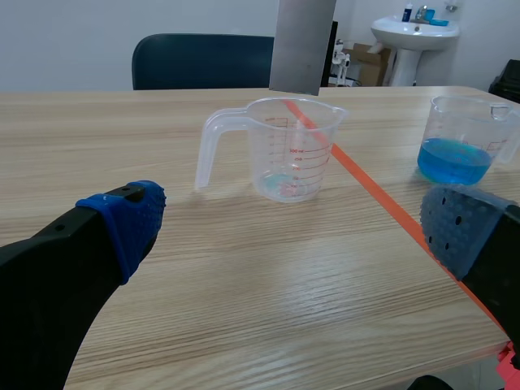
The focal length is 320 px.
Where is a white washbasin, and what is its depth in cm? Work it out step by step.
Position in the image: (400, 34)
Opposite edges: (371, 29), (455, 38)
Size in the image = sqrt((455 - 371)^2 + (38 - 29)^2) = 84 px
Real size: about 56.0 cm
Distance = focal length * real size / size in the image = 320 * 56.0 / 84 = 213.3 cm
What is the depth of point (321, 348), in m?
0.207
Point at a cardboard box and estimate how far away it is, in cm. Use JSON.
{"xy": [374, 64], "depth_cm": 247.7}
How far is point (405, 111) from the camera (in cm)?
61.6
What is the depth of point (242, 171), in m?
0.386
